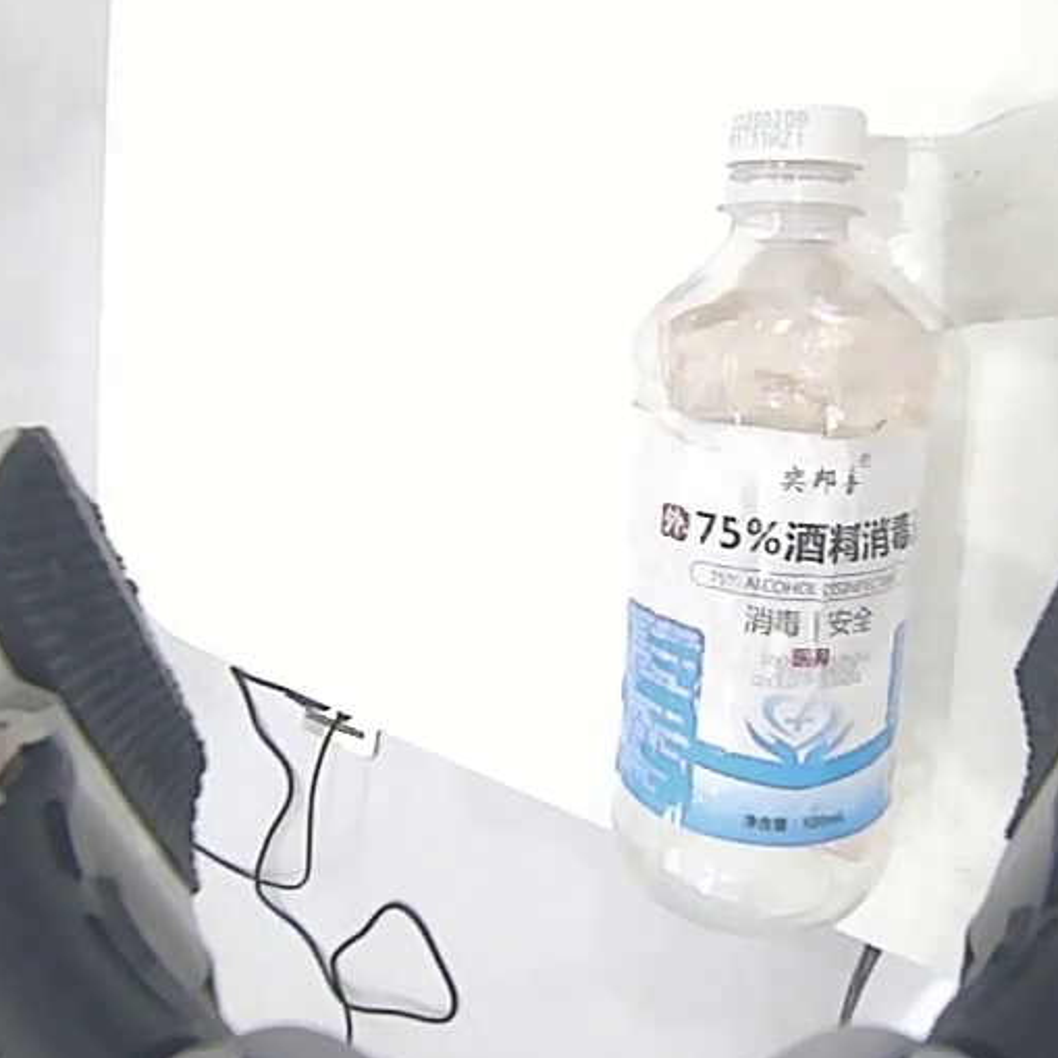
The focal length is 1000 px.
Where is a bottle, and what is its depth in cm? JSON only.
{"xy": [782, 373], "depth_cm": 19.6}
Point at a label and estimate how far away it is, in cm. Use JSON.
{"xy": [774, 547], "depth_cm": 20.1}
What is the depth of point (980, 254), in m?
0.23
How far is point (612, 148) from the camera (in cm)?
26.2
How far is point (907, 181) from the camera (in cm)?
23.3
